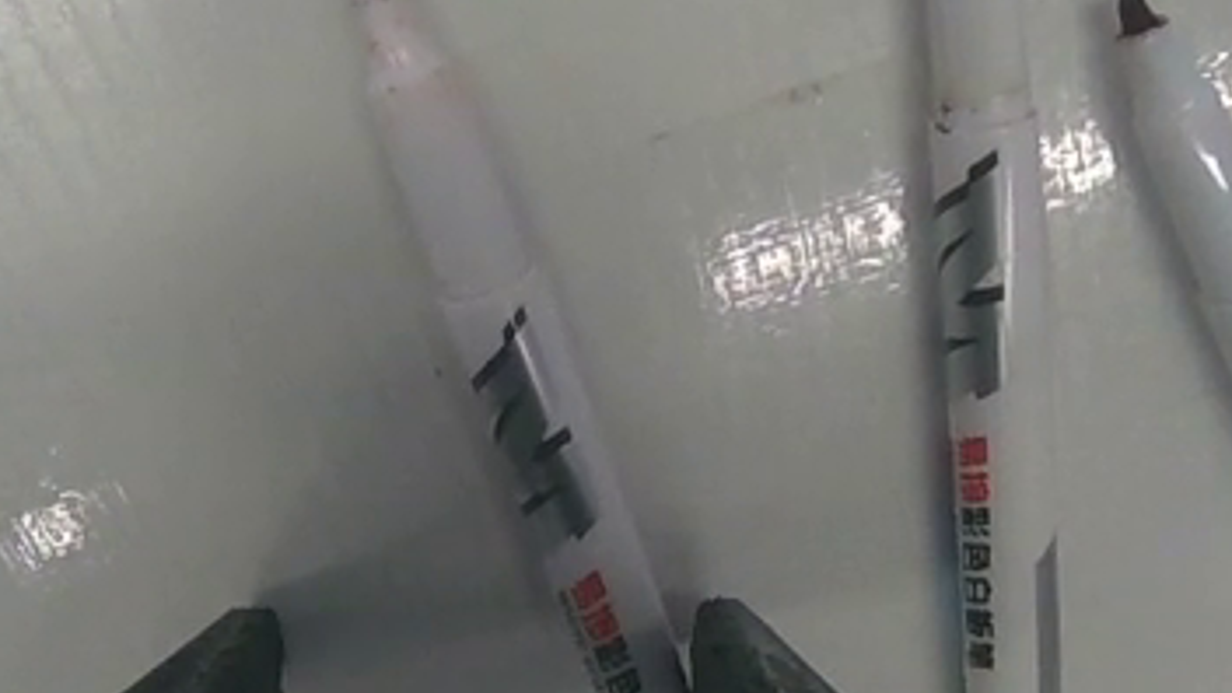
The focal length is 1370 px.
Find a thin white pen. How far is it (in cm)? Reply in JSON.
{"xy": [498, 309], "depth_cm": 13.4}
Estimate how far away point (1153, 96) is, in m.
0.127
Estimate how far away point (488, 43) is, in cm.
12.4
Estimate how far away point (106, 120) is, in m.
0.124
